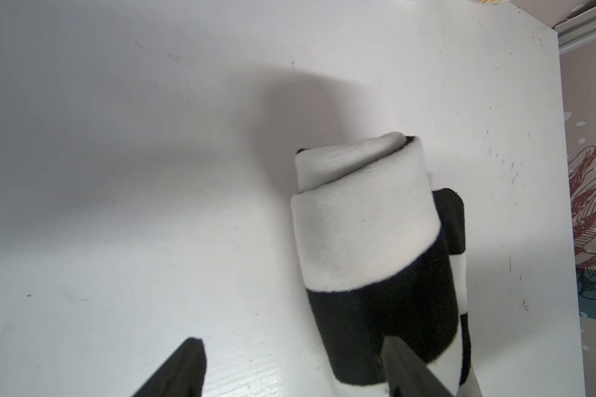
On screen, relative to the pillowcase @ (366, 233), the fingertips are lower.
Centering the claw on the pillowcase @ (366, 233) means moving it 1.4 in to the right and 0.6 in up.
